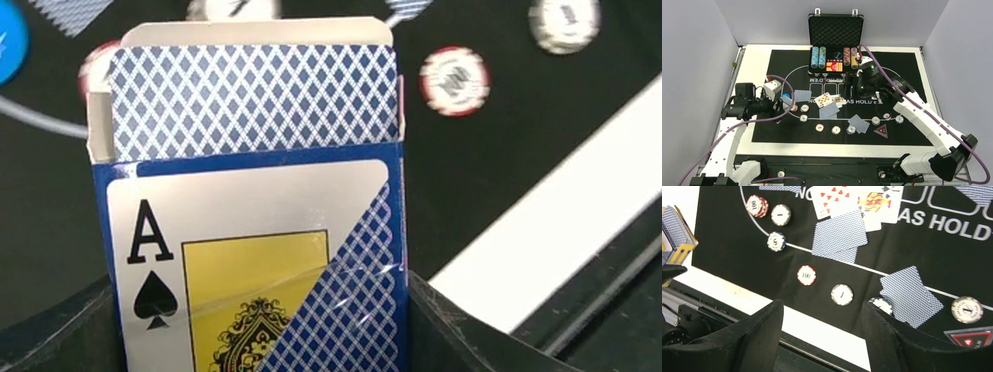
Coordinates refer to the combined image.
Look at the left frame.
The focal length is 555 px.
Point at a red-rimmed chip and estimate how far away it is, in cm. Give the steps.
Location: (454, 82)
Edges: (455, 48), (455, 115)
Apparent size = 115 - 48 = 67 px
True size ≈ 3.9 cm
Depth = focal length · true size / apparent size = 555 · 3.9 / 67 = 32.3 cm
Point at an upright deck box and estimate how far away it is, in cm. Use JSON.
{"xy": [252, 111], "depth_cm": 11.7}
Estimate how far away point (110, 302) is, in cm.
11.4
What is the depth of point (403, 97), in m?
0.31
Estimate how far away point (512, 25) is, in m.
0.33
